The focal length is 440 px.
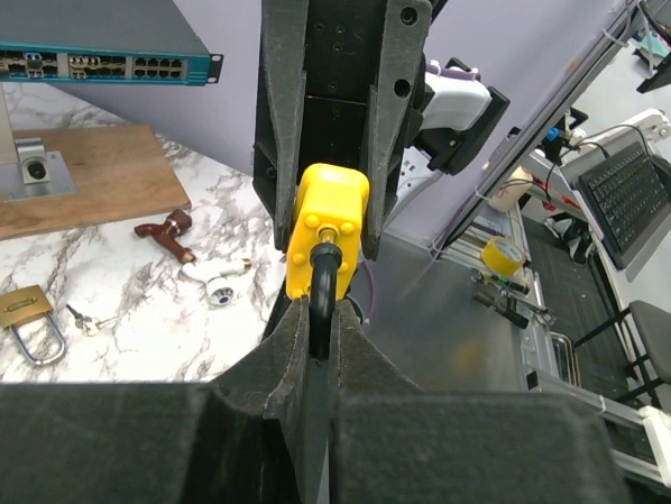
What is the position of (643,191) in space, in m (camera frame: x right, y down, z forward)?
(0.524, -0.103, 0.732)

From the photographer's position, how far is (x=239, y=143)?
3.006 feet

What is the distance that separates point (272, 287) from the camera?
76.5 cm

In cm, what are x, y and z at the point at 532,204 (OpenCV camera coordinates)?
(134.8, -32.3, 297.5)

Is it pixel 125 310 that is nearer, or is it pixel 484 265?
pixel 125 310

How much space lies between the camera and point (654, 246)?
0.699 meters

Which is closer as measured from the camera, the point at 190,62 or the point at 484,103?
the point at 484,103

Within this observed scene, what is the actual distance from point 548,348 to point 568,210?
24.69 inches

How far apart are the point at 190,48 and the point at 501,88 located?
1.677 feet

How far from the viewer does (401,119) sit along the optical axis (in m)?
0.200

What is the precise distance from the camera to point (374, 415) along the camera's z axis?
33 millimetres

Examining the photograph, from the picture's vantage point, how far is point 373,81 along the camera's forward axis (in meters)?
0.223

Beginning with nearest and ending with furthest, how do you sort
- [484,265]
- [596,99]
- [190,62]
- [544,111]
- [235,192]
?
[190,62]
[544,111]
[235,192]
[484,265]
[596,99]

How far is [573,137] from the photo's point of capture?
4.216 feet

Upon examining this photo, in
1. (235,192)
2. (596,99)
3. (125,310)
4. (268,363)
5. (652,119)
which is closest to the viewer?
(268,363)

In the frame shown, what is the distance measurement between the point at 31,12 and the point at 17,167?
1.016ft

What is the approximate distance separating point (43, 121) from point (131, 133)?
0.147 metres

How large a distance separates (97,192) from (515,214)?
1052 mm

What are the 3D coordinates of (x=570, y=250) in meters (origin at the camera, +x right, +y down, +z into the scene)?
(1.576, -0.008, 2.902)

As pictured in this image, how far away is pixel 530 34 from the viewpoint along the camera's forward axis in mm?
689

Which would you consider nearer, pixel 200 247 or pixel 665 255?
pixel 200 247

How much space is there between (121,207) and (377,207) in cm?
66.8

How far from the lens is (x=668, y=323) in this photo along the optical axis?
1.938 metres
